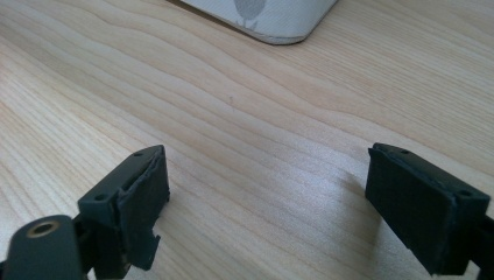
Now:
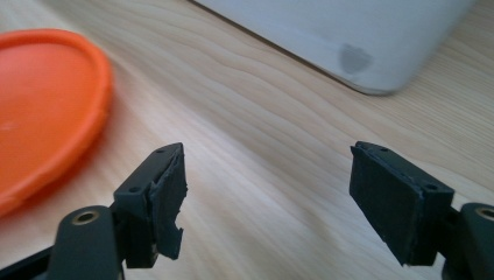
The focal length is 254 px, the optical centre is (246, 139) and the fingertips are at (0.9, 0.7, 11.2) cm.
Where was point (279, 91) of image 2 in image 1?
[173, 48]
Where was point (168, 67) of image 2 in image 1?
[38, 29]
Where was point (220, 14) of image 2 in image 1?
out of view
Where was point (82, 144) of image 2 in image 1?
out of view
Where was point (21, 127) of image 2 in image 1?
out of view
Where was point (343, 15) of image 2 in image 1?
out of view
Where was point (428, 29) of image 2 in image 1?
out of view
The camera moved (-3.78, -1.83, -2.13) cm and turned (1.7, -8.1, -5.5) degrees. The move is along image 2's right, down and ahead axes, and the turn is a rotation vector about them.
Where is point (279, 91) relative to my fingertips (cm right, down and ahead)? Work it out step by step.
Match in image 1: (173, 48)
Lens distortion: small
Corrected for the turn = (173, 48) rotated by (-1.7, 8.1, 5.5) degrees = (219, 54)
Disparity in x = 219 - 279 = -60 px
Pixels from centre = 219 - 246 = -27 px
Depth = (focal length * move right - pixels from centre * move ahead) / disparity = (254 * (-3.78) - (-27) * (-2.13)) / (-60) = (-960.12 - 57.51) / (-60) = -1017.63 / (-60) = 17.0 cm
Right of the camera = (x - centre x) * depth / focal length = (279 - 246) * 17.0 / 254 = 2.2 cm
Down from the camera = (y - centre y) * depth / focal length = (91 - 139) * 17.0 / 254 = -3.2 cm
Offset = (right, down, depth) - fingertips = (2.2, -3.2, 17.0) - (0.9, 0.7, 11.2) = (1.3, -3.9, 5.8) cm
Between the fingers? no
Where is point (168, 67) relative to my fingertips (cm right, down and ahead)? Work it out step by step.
Match in image 1: (38, 29)
Lens distortion: small
Corrected for the turn = (38, 29) rotated by (-1.7, 8.1, 5.5) degrees = (104, 32)
Disparity in x = 104 - 168 = -64 px
Pixels from centre = 104 - 246 = -142 px
Depth = (focal length * move right - pixels from centre * move ahead) / disparity = (254 * (-3.78) - (-142) * (-2.13)) / (-64) = (-960.12 - 302.46) / (-64) = -1262.58 / (-64) = 19.7 cm
Right of the camera = (x - centre x) * depth / focal length = (168 - 246) * 19.7 / 254 = -6.0 cm
Down from the camera = (y - centre y) * depth / focal length = (67 - 139) * 19.7 / 254 = -5.6 cm
Offset = (right, down, depth) - fingertips = (-6.0, -5.6, 19.7) - (0.9, 0.7, 11.2) = (-6.9, -6.3, 8.5) cm
Between the fingers? no
